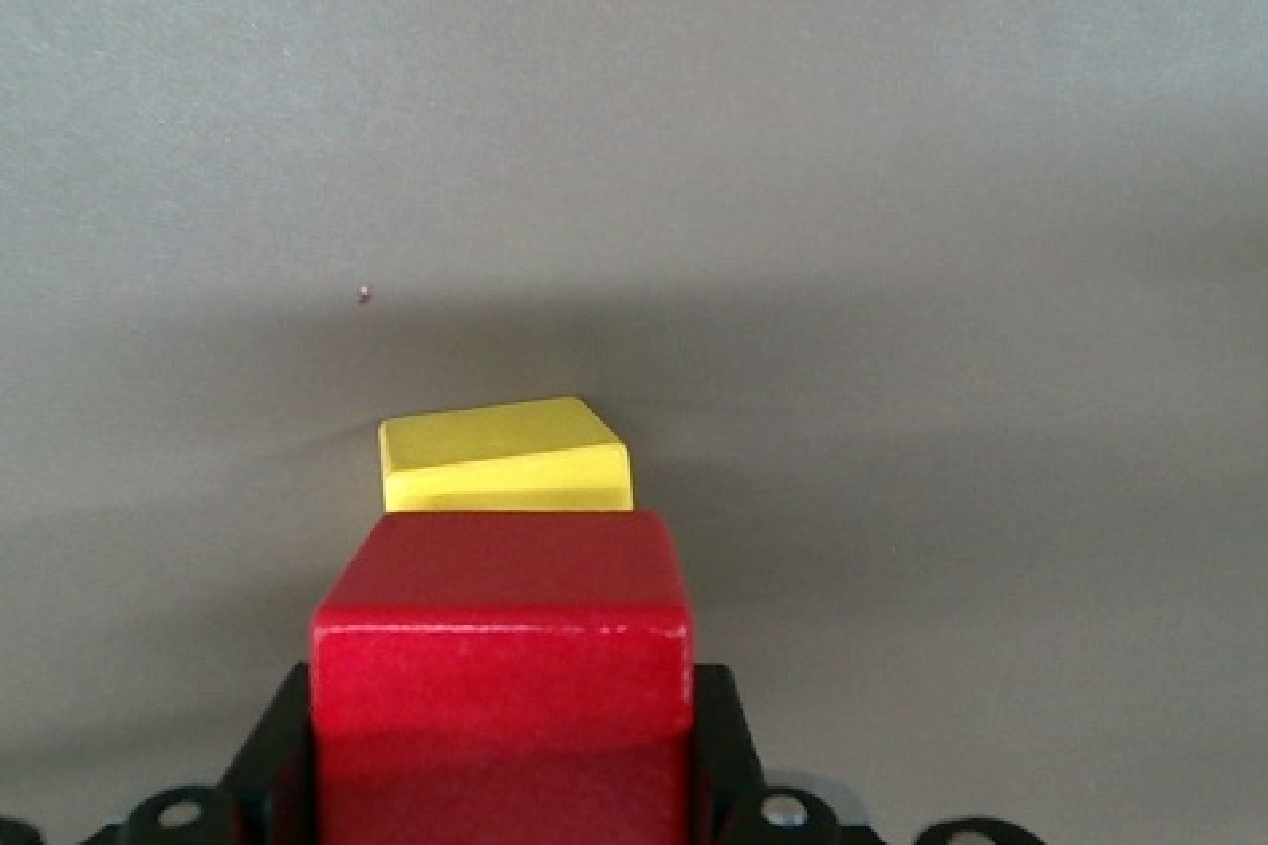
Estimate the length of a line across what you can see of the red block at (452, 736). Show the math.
True size ≈ 4.9 cm
Opposite edges: (317, 736), (687, 736)
Apparent size = 687 - 317 = 370 px
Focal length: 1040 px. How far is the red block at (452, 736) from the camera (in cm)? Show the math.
Depth = focal length · true size / apparent size = 1040 · 4.9 / 370 = 13.8 cm
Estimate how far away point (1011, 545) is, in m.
0.294
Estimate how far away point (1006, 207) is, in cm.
27.8
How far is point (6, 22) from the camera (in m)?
0.219
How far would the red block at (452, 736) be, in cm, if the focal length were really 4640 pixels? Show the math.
Depth = focal length · true size / apparent size = 4640 · 4.9 / 370 = 61.4 cm
